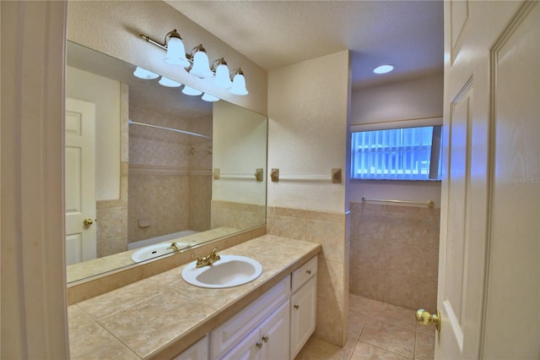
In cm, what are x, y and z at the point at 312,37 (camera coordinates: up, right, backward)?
(102, 30, -160)

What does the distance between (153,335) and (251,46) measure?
1.86m

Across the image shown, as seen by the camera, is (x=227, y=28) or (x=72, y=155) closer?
(x=72, y=155)

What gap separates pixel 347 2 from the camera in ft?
4.13

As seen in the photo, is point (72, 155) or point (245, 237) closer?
point (72, 155)

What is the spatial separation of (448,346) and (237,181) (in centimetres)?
164

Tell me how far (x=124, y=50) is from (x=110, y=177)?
0.65 metres

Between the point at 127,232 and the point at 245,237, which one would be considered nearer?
the point at 127,232

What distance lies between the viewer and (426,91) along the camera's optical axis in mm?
2143

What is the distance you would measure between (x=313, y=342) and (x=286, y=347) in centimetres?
54

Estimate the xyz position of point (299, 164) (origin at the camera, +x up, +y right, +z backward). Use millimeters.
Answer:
(138, 265, -1975)

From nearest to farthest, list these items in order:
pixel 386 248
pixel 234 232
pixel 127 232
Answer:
pixel 127 232 → pixel 234 232 → pixel 386 248

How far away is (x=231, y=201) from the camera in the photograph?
6.28ft

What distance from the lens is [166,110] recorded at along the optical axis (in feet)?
4.72

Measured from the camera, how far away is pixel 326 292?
6.12ft

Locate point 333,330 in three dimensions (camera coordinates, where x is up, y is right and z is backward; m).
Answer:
(-1.24, 0.53, -1.84)

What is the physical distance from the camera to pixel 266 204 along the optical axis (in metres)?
2.16

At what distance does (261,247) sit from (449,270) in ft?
4.20

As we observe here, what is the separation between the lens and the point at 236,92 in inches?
68.2

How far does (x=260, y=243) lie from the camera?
1.85 metres

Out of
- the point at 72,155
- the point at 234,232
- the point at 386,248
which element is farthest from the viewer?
the point at 386,248

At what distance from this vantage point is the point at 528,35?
0.95 feet

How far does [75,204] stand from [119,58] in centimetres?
74
